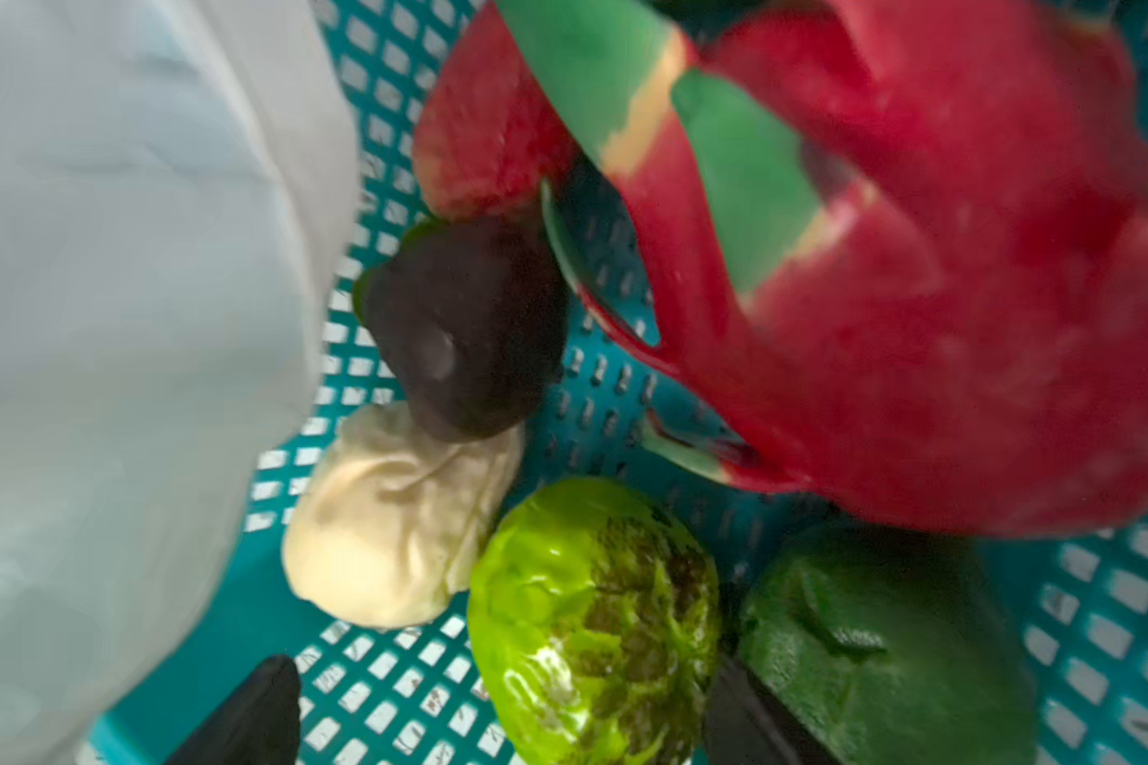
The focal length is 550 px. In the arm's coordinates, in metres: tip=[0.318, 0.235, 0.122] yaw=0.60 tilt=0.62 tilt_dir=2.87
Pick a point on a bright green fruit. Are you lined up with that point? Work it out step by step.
Bright green fruit: pixel (592, 640)
Spot straight below the gripper: (577, 591)
Error right in the picture ~ 0.004 m
Error up in the picture ~ -0.010 m
Picture right, in the arm's axes = (cos(yaw), sin(yaw)) = (cos(0.60), sin(0.60)) = (0.825, 0.565)
Picture up, in the arm's axes = (-sin(yaw), cos(yaw)) = (-0.565, 0.825)
Move = error right * picture right + error up * picture up = 0.004 * (0.825, 0.565) + (-0.010) * (-0.565, 0.825) = (0.009, -0.006) m
Goal = tip + move = (0.318, 0.235) + (0.009, -0.006) = (0.327, 0.229) m
Length of the move = sqrt(0.009**2 + (-0.006)**2) = 0.011 m
Lined up (within 0.02 m)? 0.011 < 0.02, so yes
